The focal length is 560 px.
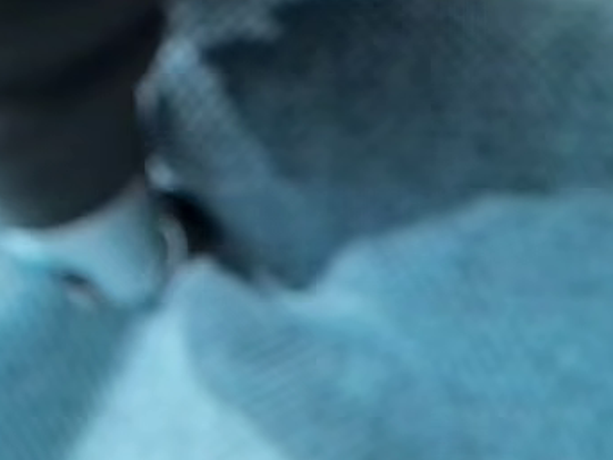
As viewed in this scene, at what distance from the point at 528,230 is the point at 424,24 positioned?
33mm

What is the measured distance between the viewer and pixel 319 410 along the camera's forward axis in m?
0.088

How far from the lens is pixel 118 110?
65 millimetres

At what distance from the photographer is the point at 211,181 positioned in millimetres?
85

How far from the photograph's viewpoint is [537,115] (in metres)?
0.080

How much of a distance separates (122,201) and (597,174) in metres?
0.066

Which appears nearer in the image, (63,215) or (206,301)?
(63,215)

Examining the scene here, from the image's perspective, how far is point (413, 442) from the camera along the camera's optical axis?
0.086 m

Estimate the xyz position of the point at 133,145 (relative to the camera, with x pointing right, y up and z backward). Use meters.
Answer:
(-0.023, 0.011, -0.072)

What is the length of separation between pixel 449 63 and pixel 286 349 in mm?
50

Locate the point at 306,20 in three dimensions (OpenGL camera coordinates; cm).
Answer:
(0.0, 3.1, -8.0)

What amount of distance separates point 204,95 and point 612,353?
0.069 m

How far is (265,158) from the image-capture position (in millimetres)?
83

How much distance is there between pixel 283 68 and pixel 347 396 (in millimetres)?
50

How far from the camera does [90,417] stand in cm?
9.7

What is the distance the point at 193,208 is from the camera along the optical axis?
9.0 cm

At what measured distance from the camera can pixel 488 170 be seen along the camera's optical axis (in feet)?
0.268

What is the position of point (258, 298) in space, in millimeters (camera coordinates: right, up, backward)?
(-8, -11, -93)
